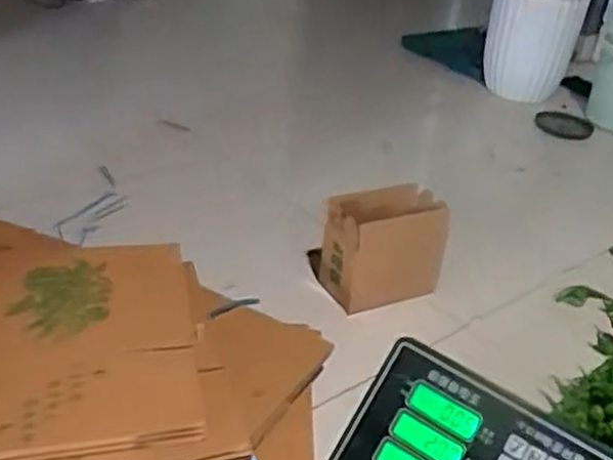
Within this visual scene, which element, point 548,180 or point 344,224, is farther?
point 548,180

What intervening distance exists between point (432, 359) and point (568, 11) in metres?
1.891

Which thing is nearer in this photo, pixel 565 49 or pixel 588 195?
pixel 588 195

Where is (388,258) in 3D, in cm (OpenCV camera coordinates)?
(15.0, 5.2, 133.1)

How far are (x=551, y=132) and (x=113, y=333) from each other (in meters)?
1.608

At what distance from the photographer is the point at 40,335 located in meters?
0.968

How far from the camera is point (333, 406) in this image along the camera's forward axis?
3.811 feet

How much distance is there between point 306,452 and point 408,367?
40.6cm

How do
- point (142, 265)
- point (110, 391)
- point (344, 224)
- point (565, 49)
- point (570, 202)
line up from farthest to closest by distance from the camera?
point (565, 49), point (570, 202), point (344, 224), point (142, 265), point (110, 391)

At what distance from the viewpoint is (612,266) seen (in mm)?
1547

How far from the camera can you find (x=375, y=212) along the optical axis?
134.5cm

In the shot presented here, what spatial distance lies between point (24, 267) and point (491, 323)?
780 mm

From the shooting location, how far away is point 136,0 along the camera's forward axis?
2.416 m

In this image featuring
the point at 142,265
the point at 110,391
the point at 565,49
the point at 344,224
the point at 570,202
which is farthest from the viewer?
the point at 565,49

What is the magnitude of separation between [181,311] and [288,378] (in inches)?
7.16

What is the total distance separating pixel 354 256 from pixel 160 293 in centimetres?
36.3

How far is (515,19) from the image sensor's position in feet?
7.550

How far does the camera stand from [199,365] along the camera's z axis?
963mm

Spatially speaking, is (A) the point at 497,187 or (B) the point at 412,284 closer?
(B) the point at 412,284

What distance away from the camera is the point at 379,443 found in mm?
667

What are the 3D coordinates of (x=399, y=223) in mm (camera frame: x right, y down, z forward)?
(167, -11, 1297)

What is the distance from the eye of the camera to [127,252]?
1093mm

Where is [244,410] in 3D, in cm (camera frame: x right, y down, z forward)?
(-8.1, 24.1, 99.6)
